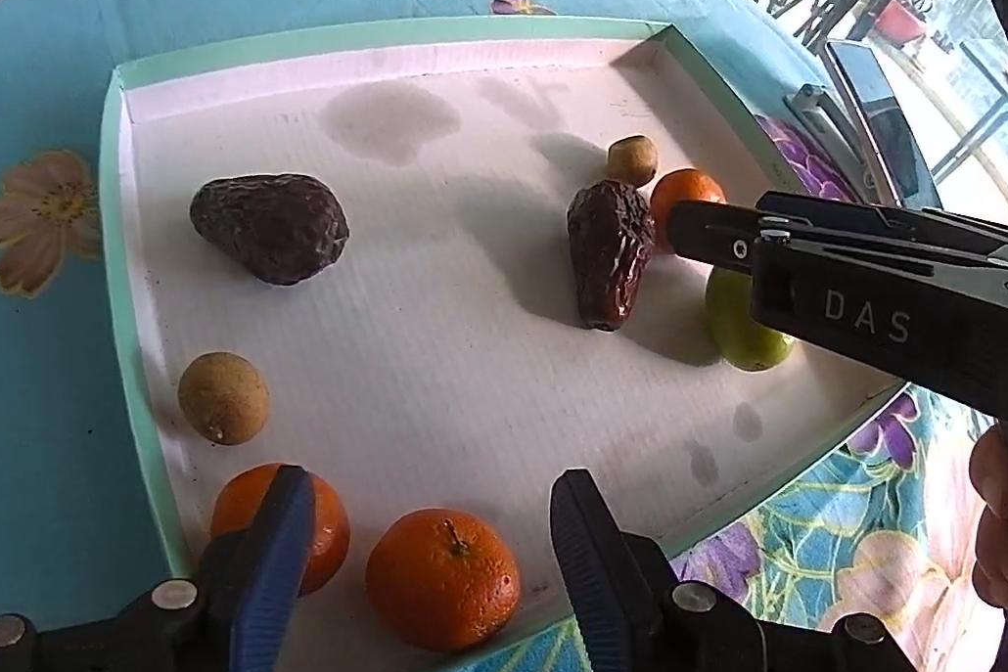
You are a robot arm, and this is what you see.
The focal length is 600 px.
Is the green fruit at (x=751, y=345) lost if only the right half of the frame is kept?
No.
Measuring x from the photo's centre, increasing to the right, is the green fruit at (x=751, y=345)'s horizontal error negative or positive?
Positive.
Reading the photo row by row from the top, which of the wrinkled dark red date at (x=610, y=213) or the green fruit at (x=751, y=345) would you reach first?
The wrinkled dark red date.
